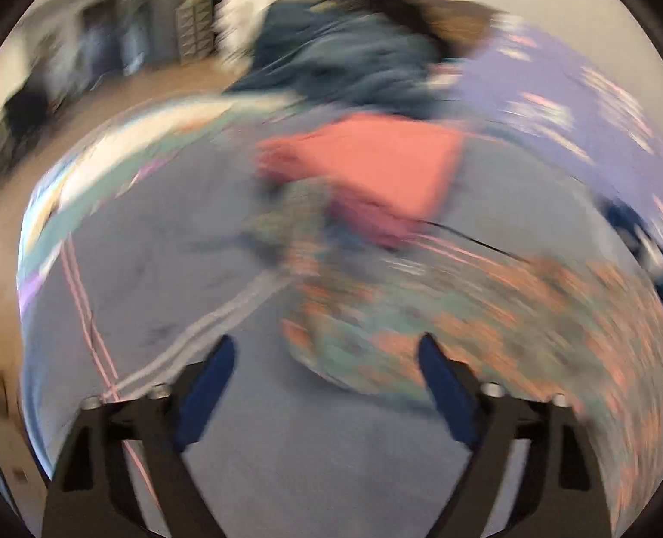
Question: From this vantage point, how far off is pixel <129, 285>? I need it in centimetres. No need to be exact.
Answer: 21 cm

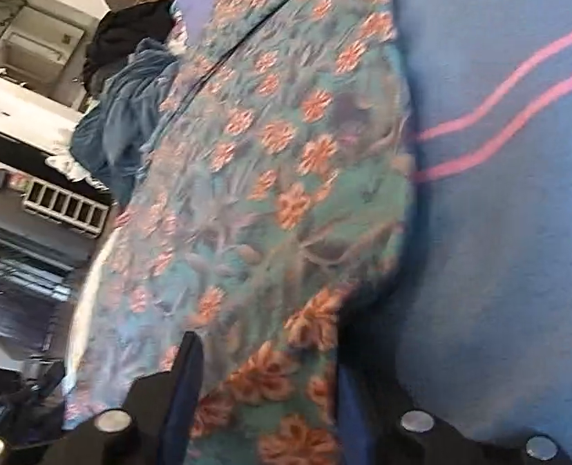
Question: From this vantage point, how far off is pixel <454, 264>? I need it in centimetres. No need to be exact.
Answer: 11 cm

